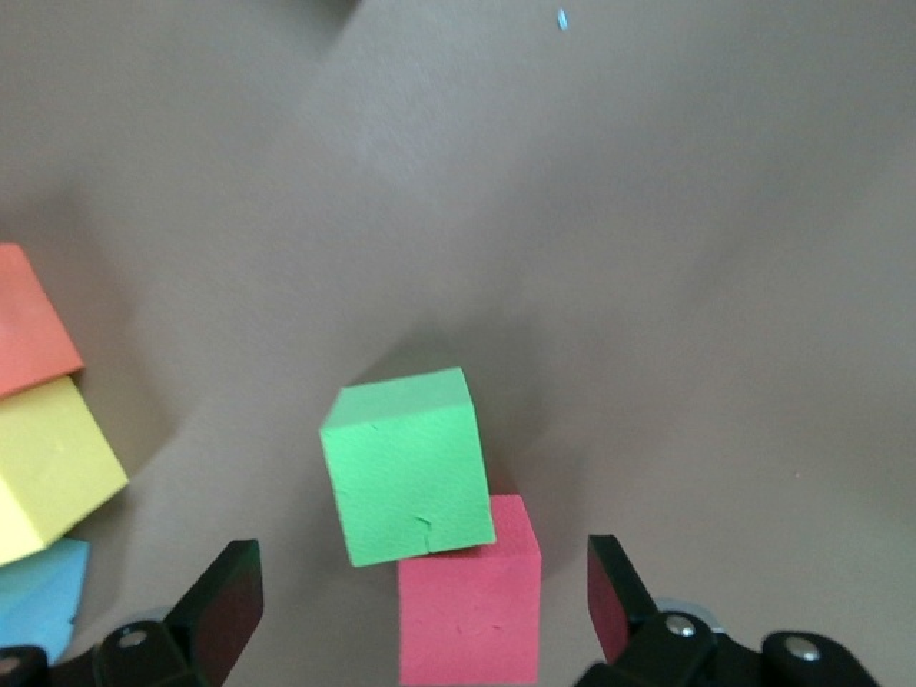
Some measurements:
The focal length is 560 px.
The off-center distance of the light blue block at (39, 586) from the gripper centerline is eighteen centimetres left.
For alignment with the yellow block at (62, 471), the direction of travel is left.
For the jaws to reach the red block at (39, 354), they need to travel seventeen centimetres left, five centimetres up and eight centimetres forward.
